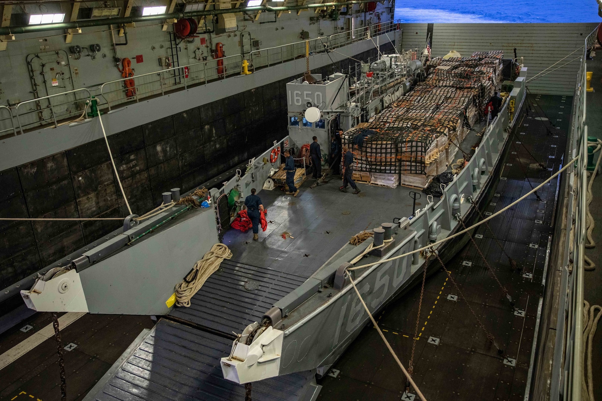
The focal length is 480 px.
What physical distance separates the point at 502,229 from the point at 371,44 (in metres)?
15.2

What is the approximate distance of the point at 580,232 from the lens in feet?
11.1

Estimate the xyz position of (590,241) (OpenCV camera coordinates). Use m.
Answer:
(2.35, 0.33, 3.91)

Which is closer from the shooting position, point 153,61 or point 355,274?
point 355,274

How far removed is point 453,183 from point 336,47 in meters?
13.5

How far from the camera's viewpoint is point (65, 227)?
910 cm

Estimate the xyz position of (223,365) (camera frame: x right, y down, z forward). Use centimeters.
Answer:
(-69, 148, 430)

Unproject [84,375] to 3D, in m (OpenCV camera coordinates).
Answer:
(-3.00, 2.43, 6.68)

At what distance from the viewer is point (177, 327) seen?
247 inches

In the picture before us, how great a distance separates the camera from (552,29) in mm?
20594

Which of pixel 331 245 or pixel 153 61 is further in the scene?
pixel 153 61

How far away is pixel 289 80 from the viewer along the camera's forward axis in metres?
16.2

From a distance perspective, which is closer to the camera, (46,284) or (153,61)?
(46,284)

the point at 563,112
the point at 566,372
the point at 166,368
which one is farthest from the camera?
the point at 563,112

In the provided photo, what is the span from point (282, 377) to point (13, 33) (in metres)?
6.99

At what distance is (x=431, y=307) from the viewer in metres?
7.80

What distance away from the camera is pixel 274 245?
25.2ft

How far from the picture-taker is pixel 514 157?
14.1 metres

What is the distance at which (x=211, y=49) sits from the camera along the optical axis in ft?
45.6

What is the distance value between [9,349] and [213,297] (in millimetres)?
3396

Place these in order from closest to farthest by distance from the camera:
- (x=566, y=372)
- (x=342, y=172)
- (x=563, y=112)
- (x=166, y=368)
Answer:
1. (x=566, y=372)
2. (x=166, y=368)
3. (x=342, y=172)
4. (x=563, y=112)

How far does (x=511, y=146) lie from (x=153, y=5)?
36.1 feet

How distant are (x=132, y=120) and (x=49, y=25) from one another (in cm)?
239
